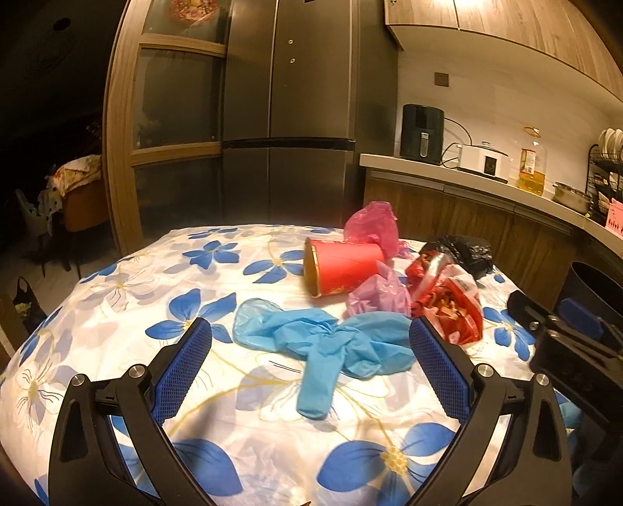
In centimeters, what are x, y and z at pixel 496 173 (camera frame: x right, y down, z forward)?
(82.6, -36.1, 78.1)

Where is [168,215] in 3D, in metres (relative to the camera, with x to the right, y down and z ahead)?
(-0.723, -0.201, 1.065)

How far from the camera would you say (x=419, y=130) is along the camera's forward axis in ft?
3.153

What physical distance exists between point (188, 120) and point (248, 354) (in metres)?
1.290

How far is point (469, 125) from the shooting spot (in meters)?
0.989

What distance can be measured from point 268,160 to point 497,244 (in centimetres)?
100.1

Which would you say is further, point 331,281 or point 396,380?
point 331,281

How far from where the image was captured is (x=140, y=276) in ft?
0.860

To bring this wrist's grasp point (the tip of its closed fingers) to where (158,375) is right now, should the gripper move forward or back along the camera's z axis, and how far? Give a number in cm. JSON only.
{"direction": "back", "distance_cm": 6.7}

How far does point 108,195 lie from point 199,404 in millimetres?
1064

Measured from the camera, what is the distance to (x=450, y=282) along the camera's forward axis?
19.2 cm

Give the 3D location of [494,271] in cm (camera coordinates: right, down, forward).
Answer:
(38.3, 3.4, 39.1)

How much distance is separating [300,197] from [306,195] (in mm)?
33

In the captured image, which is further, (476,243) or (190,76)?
(190,76)

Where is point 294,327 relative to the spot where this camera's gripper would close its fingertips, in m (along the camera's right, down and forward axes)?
(-0.012, 0.027, 0.067)

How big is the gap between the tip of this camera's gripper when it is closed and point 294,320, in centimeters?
7.4

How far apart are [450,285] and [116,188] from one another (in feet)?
3.765

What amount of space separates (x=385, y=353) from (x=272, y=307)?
110 millimetres

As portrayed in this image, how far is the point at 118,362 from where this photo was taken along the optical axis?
0.138 meters

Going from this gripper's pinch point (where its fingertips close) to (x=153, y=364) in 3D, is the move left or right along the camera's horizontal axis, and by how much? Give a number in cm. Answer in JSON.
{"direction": "left", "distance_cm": 5.7}

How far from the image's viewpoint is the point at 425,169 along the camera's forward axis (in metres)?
0.766

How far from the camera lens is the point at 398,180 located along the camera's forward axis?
33.49 inches

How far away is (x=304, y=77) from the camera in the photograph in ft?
2.447

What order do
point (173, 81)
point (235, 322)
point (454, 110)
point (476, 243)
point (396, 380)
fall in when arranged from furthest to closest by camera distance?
point (454, 110) → point (173, 81) → point (476, 243) → point (235, 322) → point (396, 380)

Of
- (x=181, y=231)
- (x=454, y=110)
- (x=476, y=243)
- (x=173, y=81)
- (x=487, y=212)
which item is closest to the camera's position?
(x=476, y=243)

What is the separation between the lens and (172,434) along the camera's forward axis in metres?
0.101

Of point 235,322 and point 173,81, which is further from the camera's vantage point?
point 173,81
